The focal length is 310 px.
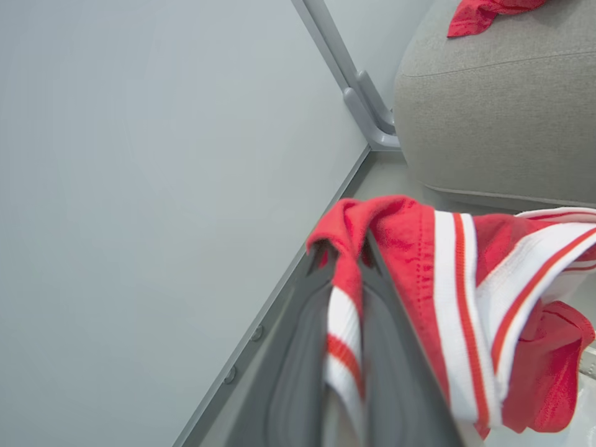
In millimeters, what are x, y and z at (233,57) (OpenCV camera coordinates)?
(-113, -292, 531)

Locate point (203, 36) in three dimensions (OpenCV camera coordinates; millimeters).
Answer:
(-154, -306, 495)

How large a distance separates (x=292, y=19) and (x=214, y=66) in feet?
0.678

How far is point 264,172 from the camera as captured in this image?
61.4cm

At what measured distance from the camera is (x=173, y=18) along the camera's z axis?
1.520 feet

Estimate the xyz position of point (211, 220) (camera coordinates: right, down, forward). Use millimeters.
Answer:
(-154, -7, 566)

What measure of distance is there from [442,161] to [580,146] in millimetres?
187

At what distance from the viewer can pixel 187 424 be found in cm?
61.3

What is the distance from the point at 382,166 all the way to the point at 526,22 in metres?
0.521

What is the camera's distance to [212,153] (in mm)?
543

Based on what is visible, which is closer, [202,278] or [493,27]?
[493,27]

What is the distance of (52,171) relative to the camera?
414 millimetres

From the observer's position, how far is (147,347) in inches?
21.07

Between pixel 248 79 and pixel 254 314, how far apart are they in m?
0.472

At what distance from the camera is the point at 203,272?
0.575 m

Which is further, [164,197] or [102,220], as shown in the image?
[164,197]

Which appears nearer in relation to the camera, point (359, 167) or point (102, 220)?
point (102, 220)

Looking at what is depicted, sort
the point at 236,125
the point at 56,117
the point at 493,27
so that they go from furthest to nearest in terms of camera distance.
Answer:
the point at 236,125, the point at 56,117, the point at 493,27

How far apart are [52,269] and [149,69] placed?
31.1 centimetres

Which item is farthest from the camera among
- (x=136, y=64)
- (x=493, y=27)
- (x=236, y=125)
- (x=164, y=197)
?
(x=236, y=125)

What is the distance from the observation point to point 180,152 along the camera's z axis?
510 millimetres

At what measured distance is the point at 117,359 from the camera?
0.508 meters

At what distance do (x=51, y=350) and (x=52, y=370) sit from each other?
0.100 feet
